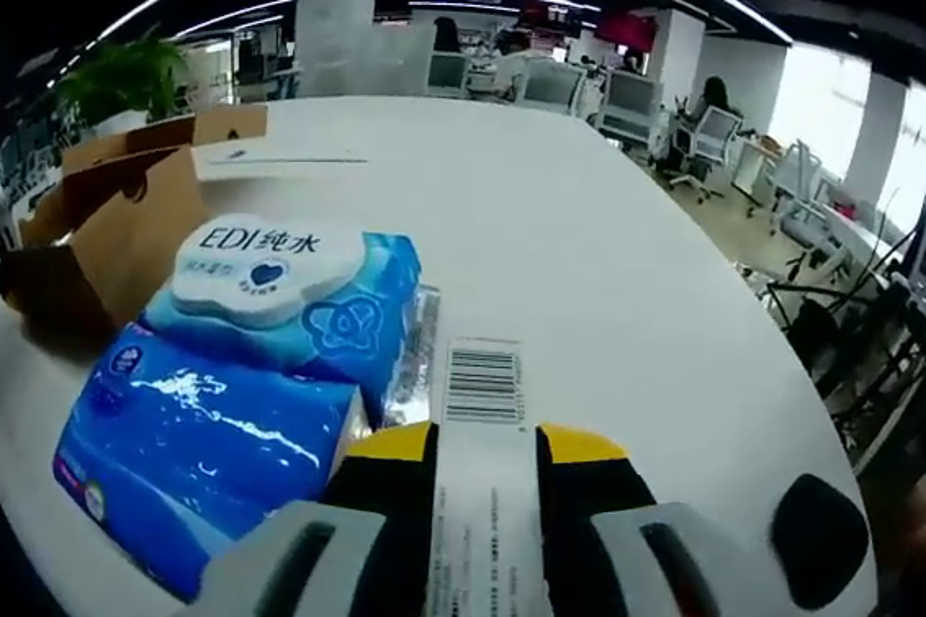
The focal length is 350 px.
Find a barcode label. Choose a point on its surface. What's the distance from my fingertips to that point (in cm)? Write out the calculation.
Where the fingertips would meet: at (499, 413), depth: about 12.8 cm
Barcode label: at (485, 395), depth: about 17.5 cm
Ahead = object depth - fingertip depth = 17.5 - 12.8 = 4.7 cm
Right of the fingertips: about -0.4 cm
Down from the fingertips: about 1.0 cm
Total distance = sqrt(ahead^2 + right^2 + down^2) = sqrt(4.7^2 + (-0.4)^2 + 1.0^2) = 4.8 cm
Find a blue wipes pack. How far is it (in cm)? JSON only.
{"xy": [295, 298], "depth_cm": 12.6}
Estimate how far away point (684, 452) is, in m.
0.147
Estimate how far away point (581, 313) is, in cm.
23.5
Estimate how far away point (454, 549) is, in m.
0.108
